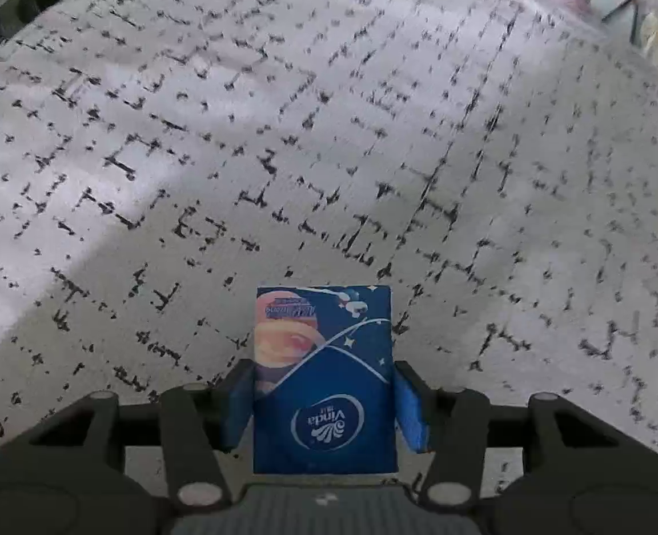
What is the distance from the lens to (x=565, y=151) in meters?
0.261

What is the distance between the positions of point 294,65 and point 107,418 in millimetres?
242

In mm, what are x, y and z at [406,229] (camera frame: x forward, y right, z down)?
(213, 39, -19)

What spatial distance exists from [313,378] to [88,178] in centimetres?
16.7

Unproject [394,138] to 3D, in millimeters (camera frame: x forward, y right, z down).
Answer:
(240, 38, -76)

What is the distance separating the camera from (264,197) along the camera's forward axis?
210mm

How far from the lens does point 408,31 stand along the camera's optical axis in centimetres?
29.0

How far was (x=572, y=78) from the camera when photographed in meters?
0.306

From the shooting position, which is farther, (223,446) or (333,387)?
(333,387)

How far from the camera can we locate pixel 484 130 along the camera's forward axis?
10.09 inches

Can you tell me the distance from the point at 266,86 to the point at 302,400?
0.631 ft

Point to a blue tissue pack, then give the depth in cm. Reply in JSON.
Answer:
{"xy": [323, 379], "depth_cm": 13.0}

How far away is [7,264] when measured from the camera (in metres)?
0.177

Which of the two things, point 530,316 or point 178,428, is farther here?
point 530,316

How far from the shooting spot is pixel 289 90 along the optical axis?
243 millimetres

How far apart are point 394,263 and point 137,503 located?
0.551 feet

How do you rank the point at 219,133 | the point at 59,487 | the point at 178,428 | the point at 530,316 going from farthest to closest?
the point at 219,133
the point at 530,316
the point at 178,428
the point at 59,487

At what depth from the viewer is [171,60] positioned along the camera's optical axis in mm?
240
